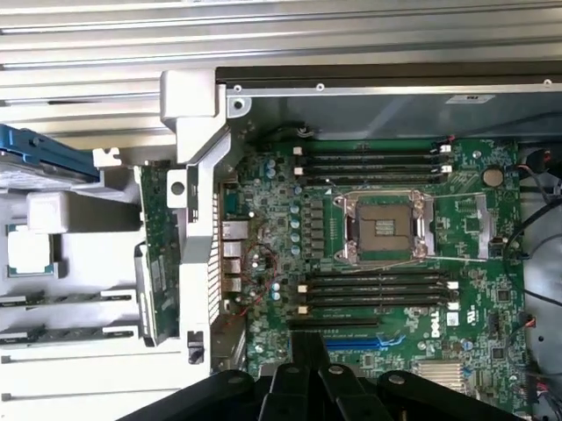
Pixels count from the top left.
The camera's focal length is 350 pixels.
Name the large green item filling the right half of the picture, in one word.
motherboard
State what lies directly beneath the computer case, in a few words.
a ribbed metal surface
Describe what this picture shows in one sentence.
A robot gripper is above an open computer case with a green Dell motherboard, with loose computer parts to the left on a ribbed metal surface.
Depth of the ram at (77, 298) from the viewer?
about 35.5 centimetres
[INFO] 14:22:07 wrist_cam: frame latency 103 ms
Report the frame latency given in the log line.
103 ms
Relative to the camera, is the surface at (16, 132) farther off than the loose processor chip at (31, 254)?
no
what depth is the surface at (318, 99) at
about 22.6 centimetres
